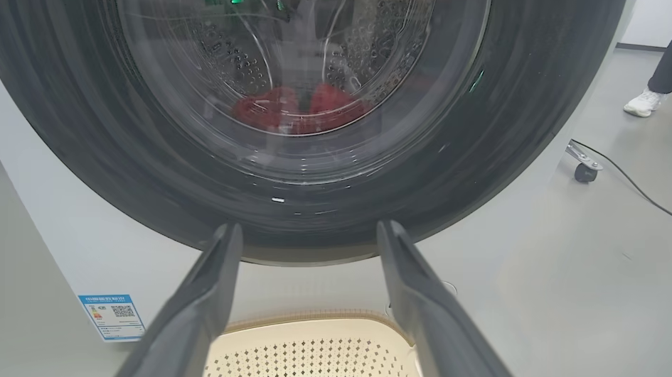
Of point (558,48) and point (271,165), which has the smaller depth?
Point (558,48)
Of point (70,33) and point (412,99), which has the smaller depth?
Point (70,33)
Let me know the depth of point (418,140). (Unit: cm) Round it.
Approx. 34 cm
